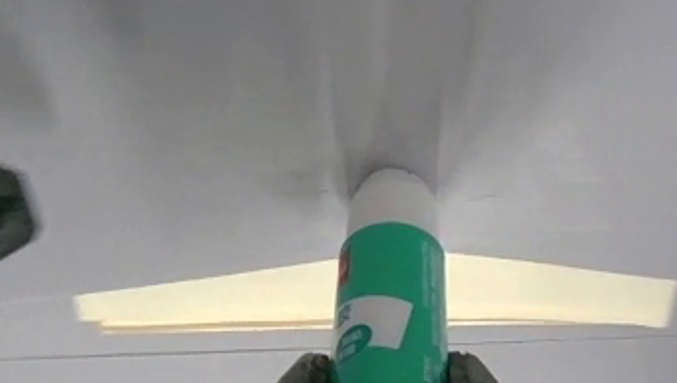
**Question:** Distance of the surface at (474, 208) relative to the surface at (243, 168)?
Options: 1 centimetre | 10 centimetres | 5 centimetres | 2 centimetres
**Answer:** 5 centimetres

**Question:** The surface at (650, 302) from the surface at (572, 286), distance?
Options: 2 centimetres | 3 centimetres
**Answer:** 2 centimetres

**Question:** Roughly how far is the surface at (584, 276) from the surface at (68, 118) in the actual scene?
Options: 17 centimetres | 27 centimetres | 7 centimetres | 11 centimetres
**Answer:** 11 centimetres

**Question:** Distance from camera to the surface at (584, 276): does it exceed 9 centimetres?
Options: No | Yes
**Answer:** Yes

